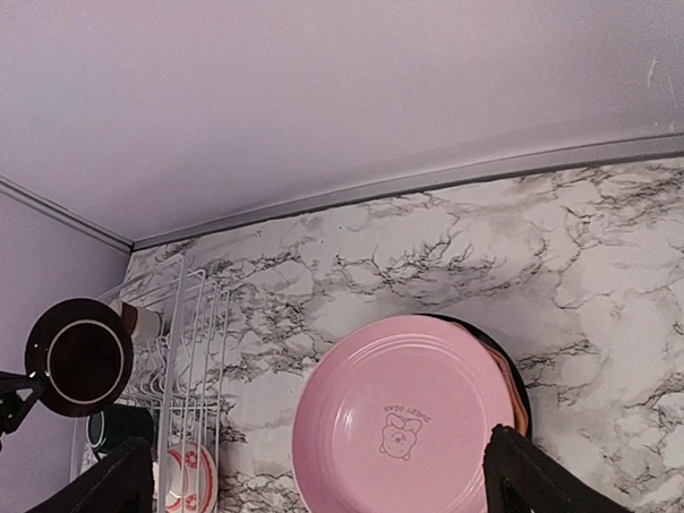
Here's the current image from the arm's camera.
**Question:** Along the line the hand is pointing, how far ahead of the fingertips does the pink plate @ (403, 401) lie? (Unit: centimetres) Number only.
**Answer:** 16.3

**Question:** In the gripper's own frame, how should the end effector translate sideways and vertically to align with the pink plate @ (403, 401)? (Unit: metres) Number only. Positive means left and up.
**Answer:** [-0.074, -0.150]

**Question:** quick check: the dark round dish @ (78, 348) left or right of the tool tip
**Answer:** left

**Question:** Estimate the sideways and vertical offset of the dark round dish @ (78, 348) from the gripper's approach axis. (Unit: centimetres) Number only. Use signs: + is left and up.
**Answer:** [29.3, -19.1]

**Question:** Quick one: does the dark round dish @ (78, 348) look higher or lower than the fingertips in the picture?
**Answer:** higher

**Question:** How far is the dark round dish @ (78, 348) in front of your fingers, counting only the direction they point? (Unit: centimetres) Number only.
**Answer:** 26.9

